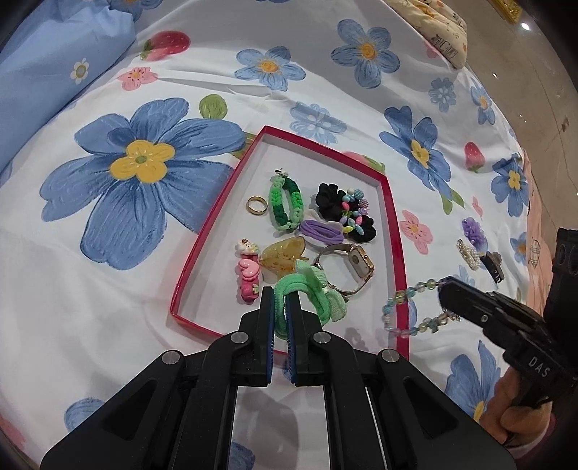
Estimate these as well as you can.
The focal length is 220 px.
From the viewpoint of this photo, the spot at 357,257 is 23.3 centimeters away.
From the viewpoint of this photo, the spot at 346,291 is 21.7 centimeters away.
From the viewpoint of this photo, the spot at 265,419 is 13.1 centimeters away.
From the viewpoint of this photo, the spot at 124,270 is 15.9 centimeters away.
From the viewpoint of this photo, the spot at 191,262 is 16.9 centimeters away.
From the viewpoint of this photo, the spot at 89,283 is 13.1 centimeters away.
